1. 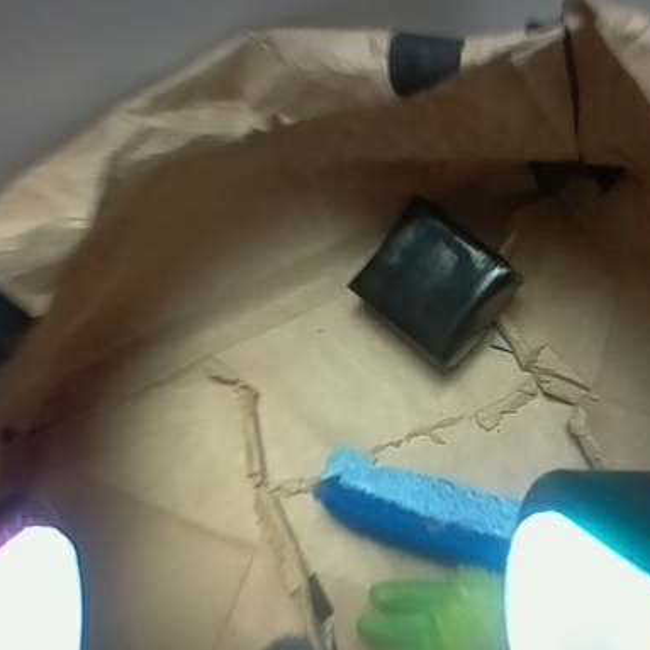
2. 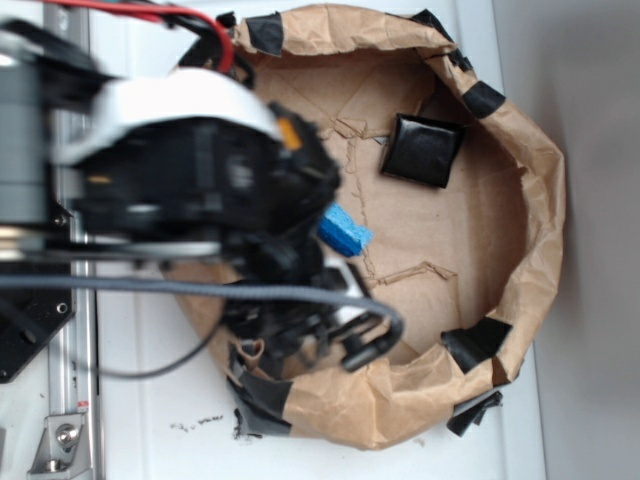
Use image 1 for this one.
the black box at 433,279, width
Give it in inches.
About 1.9 inches, judging by the image.
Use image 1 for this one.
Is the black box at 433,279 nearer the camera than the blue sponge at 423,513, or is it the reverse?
The blue sponge is closest.
